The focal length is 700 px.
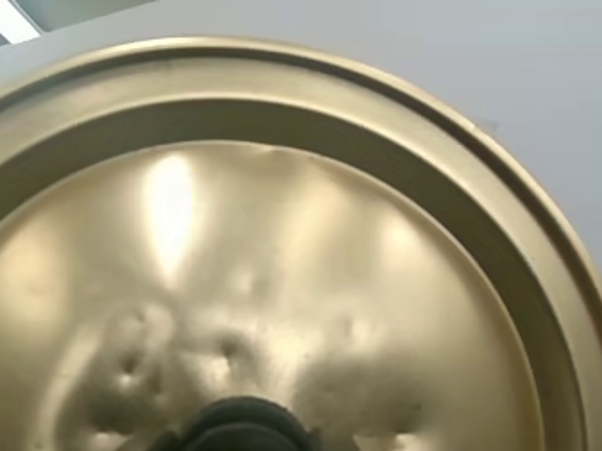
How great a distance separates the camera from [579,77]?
0.413m

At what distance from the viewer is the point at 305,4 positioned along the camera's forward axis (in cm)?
42.3

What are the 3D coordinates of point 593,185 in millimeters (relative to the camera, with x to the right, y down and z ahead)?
(171, -23, 405)

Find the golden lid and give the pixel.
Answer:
(181, 324)

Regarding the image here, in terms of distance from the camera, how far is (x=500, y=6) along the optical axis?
419 millimetres

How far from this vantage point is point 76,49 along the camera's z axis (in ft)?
1.396

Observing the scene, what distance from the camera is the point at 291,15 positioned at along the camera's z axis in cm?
42.3

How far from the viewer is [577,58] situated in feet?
1.358

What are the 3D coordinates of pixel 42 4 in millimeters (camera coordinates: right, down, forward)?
(-1169, -994, 3261)

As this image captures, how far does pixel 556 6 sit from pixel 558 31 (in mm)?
15

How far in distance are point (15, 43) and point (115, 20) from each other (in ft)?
0.205

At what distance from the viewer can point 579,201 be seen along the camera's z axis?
1.321ft

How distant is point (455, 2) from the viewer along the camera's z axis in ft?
1.379

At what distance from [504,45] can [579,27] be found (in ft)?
0.151
